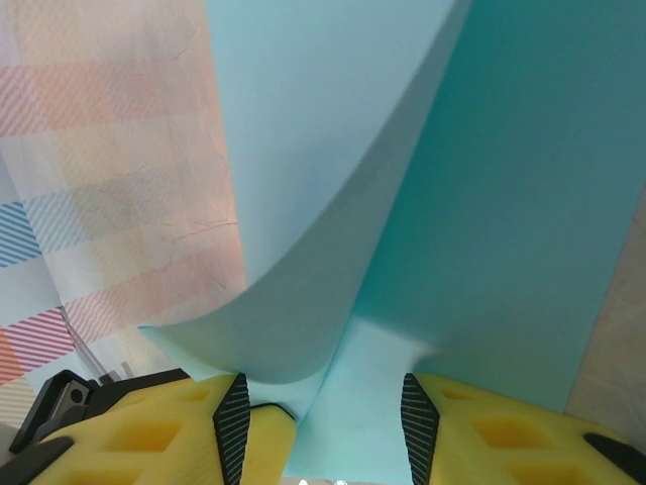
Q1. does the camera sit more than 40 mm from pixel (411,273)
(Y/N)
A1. Y

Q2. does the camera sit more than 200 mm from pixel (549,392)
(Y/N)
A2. N

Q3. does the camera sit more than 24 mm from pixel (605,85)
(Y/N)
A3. Y

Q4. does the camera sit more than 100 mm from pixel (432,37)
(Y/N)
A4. N

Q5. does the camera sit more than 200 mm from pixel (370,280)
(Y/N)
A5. N

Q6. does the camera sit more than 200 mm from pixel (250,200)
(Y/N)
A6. N

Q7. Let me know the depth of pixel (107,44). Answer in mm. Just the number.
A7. 152

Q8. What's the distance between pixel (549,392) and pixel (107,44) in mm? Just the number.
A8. 180

